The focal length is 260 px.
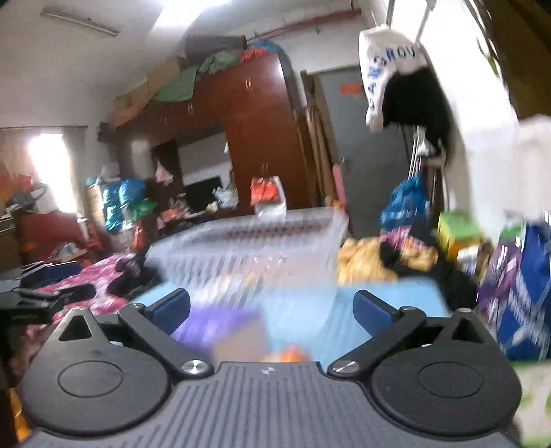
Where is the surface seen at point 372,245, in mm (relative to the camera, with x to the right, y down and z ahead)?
(478, 76, 1181)

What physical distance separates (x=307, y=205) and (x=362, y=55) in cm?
161.9

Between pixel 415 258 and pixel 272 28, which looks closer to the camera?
pixel 415 258

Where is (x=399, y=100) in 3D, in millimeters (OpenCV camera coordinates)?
(620, -640, 1033)

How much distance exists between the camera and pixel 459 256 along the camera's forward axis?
87.6cm

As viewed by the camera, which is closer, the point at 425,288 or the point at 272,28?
the point at 425,288

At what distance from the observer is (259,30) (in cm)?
250.3

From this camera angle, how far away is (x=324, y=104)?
2.49 metres

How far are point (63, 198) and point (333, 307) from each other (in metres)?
3.64

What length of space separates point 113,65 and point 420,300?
4.11 metres

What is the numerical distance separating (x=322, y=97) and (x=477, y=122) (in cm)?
207.1

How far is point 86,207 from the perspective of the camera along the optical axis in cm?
289.9

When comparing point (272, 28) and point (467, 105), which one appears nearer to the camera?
point (467, 105)

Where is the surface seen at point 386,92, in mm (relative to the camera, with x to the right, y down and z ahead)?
(549, -667, 1025)

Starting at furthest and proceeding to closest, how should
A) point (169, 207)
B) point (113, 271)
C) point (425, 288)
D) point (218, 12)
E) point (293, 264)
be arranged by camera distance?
1. point (169, 207)
2. point (218, 12)
3. point (113, 271)
4. point (425, 288)
5. point (293, 264)

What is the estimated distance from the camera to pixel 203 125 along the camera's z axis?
264.2 centimetres

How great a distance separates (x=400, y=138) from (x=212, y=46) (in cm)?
239.3

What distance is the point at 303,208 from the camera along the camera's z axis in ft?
8.29

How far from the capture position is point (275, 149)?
247.1 cm

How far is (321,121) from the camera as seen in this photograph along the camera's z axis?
8.724 feet

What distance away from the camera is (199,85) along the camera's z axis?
8.253ft

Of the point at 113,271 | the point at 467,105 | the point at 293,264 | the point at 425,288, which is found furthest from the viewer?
the point at 113,271

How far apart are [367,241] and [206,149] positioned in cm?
261.5
